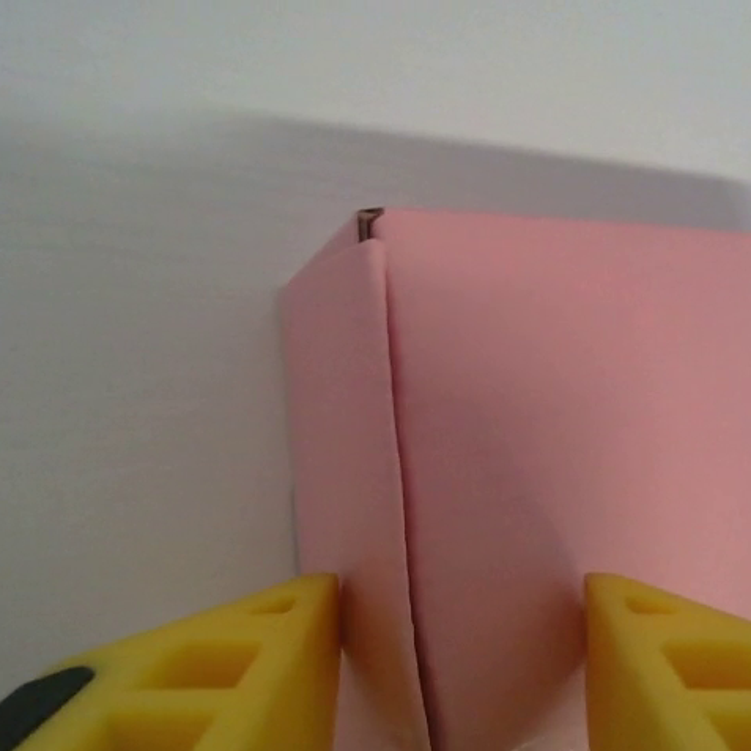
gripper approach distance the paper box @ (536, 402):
1 cm.
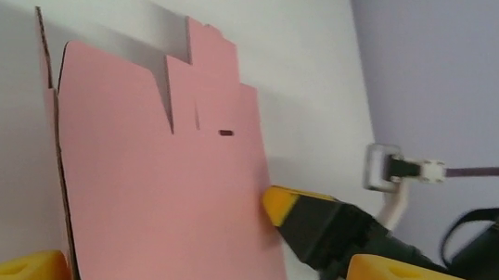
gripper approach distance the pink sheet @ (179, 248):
11 cm.
